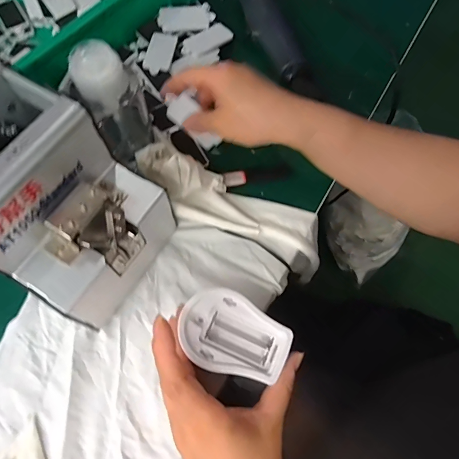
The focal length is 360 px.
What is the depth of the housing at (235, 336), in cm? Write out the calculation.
Endpoints: (179, 313), (288, 356)
Physical size ~ 9.4 cm
Size in pixels = sqrt((288 - 179)**2 + (356 - 313)**2) = 117 px
Distance from the camera = focal length * physical size / size in pixels = 360 * 9.4 / 117 = 28.9 cm
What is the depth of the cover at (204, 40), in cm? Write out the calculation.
Endpoints: (181, 53), (229, 29)
Physical size ~ 6.9 cm
Size in pixels = sqrt((229 - 181)**2 + (53 - 29)**2) = 54 px
Distance from the camera = focal length * physical size / size in pixels = 360 * 6.9 / 54 = 46.0 cm
